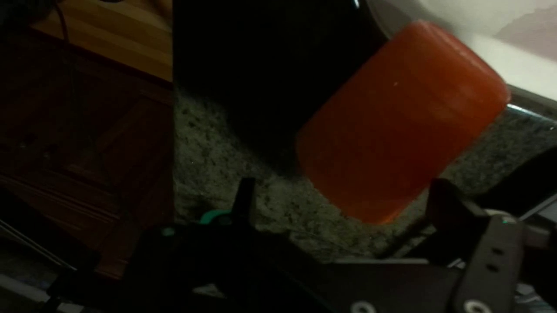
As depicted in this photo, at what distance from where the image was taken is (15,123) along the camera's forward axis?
42.17 inches

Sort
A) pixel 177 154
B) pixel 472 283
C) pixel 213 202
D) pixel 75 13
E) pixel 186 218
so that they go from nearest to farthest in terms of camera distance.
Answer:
pixel 472 283, pixel 177 154, pixel 213 202, pixel 186 218, pixel 75 13

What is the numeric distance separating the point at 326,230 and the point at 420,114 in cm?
19.6

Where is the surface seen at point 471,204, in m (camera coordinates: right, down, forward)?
(0.077, 0.019, 0.129)

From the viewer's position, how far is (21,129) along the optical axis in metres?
1.058

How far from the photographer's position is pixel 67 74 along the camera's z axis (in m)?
1.272

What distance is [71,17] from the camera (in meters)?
1.311

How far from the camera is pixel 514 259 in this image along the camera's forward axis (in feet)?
0.288

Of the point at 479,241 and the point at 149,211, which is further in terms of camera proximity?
the point at 149,211

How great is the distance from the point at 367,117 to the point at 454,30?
0.363 ft

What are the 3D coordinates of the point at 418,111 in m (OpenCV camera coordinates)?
(0.056, -0.019, 0.131)

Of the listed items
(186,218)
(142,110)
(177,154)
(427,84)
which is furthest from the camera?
(142,110)

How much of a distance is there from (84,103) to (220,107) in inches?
46.26

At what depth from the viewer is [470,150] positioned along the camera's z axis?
206mm

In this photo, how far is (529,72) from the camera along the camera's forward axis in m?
0.193

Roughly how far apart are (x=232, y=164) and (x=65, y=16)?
4.792ft

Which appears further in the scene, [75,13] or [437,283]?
[75,13]

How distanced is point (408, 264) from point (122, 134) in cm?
117.8

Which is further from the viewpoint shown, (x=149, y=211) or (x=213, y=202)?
(x=149, y=211)

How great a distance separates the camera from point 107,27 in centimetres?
130.1

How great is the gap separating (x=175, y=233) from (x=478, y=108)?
125 mm

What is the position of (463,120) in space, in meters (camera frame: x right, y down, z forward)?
(0.074, -0.015, 0.130)

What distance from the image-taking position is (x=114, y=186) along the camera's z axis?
963 millimetres
